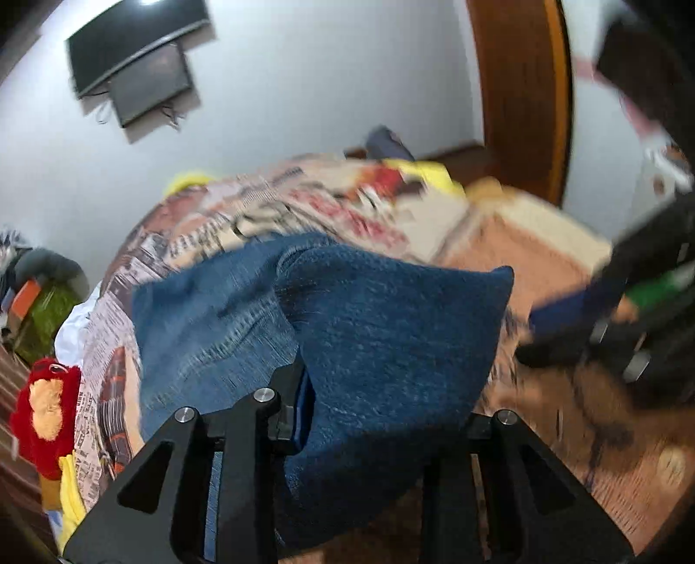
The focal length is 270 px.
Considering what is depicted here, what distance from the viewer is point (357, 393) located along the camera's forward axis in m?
0.072

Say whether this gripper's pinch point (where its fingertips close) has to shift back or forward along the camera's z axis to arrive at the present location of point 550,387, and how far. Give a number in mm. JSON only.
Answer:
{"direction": "forward", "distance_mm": 24}

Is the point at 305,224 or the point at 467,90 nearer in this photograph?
the point at 305,224

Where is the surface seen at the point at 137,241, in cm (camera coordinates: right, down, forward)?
(-52.6, -9.4, 50.7)

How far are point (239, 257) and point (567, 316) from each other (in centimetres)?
21.9

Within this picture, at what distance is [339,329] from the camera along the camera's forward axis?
8.0cm

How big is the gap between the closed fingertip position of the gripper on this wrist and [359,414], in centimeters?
6.3

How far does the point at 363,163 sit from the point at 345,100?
1058 millimetres

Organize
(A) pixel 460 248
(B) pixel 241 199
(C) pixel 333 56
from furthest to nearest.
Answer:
(C) pixel 333 56, (B) pixel 241 199, (A) pixel 460 248

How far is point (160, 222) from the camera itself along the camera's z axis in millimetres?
527

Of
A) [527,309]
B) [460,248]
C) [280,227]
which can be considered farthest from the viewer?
[280,227]

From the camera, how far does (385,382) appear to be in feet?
0.232

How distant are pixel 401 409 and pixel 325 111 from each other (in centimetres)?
156.2

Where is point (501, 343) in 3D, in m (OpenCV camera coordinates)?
(0.134, 0.056, 0.202)

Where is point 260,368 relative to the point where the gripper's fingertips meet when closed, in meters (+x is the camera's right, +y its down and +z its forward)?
(-0.049, 0.015, 0.008)

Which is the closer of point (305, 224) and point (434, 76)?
point (305, 224)

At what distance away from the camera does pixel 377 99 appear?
4.443ft

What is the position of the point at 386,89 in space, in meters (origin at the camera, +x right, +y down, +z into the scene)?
(0.236, -1.179, 1.336)

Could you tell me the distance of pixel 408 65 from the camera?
1.281m

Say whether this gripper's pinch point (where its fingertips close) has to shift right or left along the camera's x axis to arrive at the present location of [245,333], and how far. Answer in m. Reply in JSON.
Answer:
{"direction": "left", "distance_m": 0.062}

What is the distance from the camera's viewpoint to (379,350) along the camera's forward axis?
7.4 cm

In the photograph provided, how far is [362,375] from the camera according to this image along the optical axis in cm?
7.3

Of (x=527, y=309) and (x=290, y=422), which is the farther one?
(x=527, y=309)

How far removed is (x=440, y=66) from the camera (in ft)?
4.461

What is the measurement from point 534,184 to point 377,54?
51.78 inches

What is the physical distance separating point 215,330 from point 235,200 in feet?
1.481

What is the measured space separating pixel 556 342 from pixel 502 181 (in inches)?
72.64
